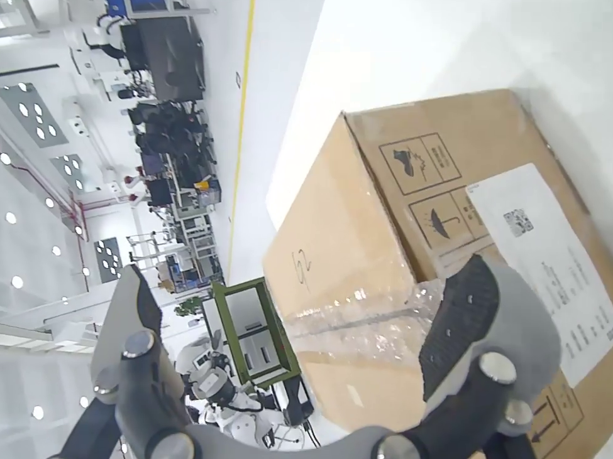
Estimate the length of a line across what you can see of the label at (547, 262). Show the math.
Actual span ≈ 14.6 cm
Opposite edges: (501, 174), (600, 360)
Apparent span = √((600 − 501)² + (360 − 174)²) = 211 px
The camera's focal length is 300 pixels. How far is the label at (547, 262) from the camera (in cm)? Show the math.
Distance from the camera = focal length × actual span ÷ apparent span = 300 × 14.6 ÷ 211 = 20.8 cm
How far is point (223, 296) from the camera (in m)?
1.79
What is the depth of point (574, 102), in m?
0.20
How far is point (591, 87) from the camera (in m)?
0.18
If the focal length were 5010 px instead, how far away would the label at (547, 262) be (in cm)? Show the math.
Distance from the camera = focal length × actual span ÷ apparent span = 5010 × 14.6 ÷ 211 = 346.7 cm
